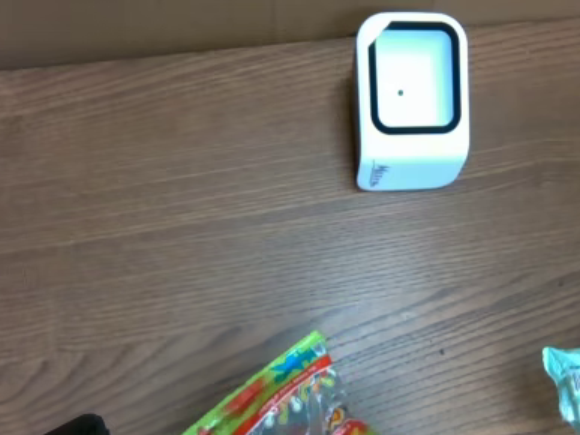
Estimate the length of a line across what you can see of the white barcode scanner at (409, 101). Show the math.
Physical size ≈ 8.8 cm
Opposite edges: (357, 101), (468, 101)
Apparent size = 468 - 357 = 111 px
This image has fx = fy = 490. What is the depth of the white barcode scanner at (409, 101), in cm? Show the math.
Distance = focal length · physical size / apparent size = 490 · 8.8 / 111 = 38.8 cm
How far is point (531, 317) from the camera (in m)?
0.42
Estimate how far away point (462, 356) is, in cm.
41.0
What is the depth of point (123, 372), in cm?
37.5
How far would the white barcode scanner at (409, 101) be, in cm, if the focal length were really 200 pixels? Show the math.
Distance = focal length · physical size / apparent size = 200 · 8.8 / 111 = 15.9 cm
